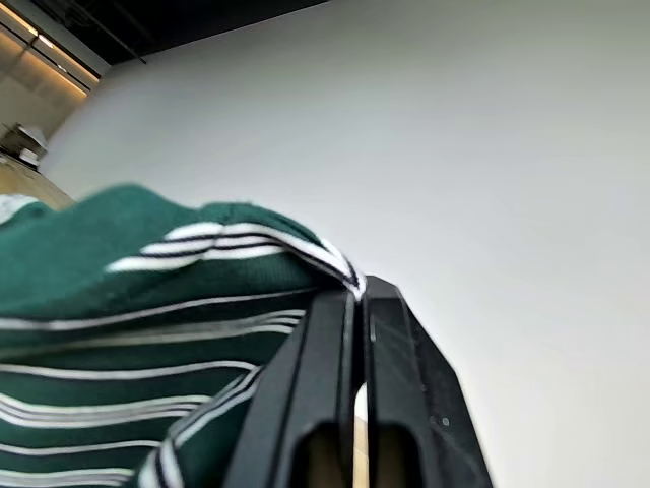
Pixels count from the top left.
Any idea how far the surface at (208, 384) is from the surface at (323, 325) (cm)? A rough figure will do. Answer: They're about 6 centimetres apart.
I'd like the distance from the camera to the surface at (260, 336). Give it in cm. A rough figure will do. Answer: Approximately 10 centimetres.
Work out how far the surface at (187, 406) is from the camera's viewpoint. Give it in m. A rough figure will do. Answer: About 0.11 metres from the camera.
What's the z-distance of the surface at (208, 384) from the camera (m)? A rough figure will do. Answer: Depth: 0.10 metres.
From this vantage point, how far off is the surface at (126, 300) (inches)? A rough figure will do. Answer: About 3 inches from the camera.
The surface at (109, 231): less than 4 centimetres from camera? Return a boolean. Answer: False
